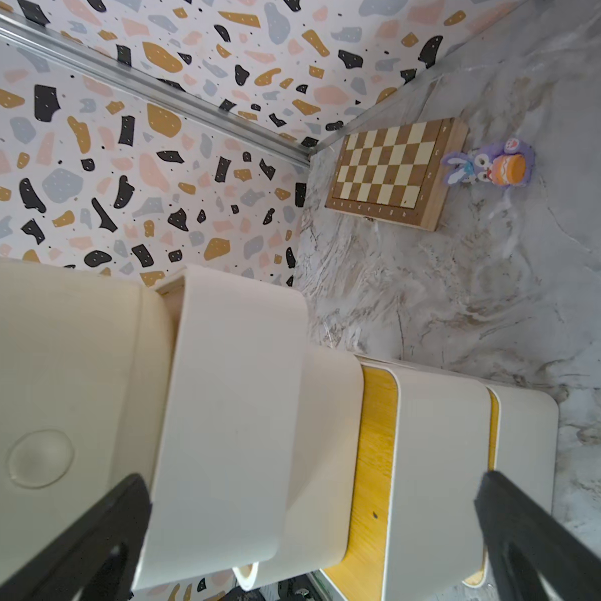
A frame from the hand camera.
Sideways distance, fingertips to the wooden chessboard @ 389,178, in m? right by 0.100 m
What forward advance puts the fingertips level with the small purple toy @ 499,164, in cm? 27.8 cm
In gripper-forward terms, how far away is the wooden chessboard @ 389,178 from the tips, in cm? 42.5 cm
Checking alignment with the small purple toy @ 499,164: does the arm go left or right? right
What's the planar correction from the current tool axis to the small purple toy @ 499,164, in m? right by 0.173 m, then up by 0.052 m
